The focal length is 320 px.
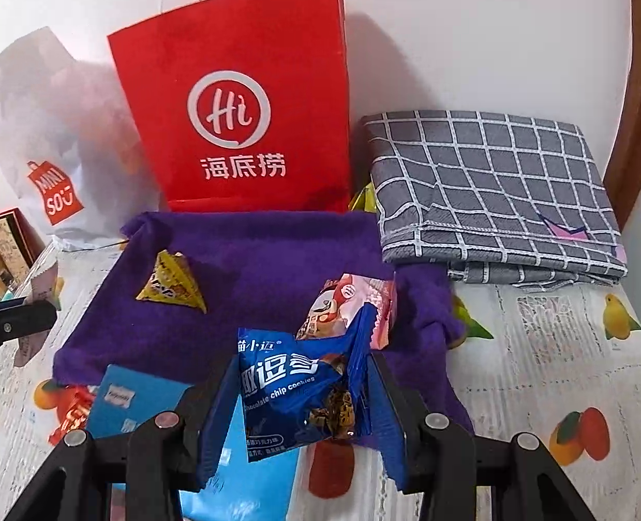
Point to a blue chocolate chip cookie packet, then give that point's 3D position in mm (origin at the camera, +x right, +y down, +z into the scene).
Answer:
(296, 392), at (-8, 47, 106)

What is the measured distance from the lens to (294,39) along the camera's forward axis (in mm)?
224

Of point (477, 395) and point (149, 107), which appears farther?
point (149, 107)

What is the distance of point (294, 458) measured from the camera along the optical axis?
0.490ft

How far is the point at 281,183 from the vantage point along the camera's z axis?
333mm

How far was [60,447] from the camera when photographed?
0.162 feet

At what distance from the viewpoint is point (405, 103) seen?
1.228 ft

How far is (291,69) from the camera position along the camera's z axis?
0.800 feet

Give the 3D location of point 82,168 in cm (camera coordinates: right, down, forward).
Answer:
(-27.6, -11.3, 28.5)

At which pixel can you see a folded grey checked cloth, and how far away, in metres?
(492, 185), 0.322 metres

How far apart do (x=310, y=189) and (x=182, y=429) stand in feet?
0.963

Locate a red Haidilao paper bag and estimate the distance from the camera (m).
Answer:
(239, 103), 0.268 m

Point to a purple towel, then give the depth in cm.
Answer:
(265, 258), 34.0 cm

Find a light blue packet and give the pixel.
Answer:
[244, 491]

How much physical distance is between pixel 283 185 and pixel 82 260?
0.318 meters

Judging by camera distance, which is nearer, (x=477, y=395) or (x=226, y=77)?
(x=477, y=395)

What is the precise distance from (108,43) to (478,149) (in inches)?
17.29

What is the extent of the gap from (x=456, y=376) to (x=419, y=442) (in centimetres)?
19.4

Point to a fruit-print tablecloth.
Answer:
(554,392)

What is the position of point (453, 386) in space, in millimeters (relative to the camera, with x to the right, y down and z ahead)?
(110, 100, 227)

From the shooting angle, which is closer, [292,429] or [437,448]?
[437,448]

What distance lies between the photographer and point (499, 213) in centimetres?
29.3

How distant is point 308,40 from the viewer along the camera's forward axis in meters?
0.225
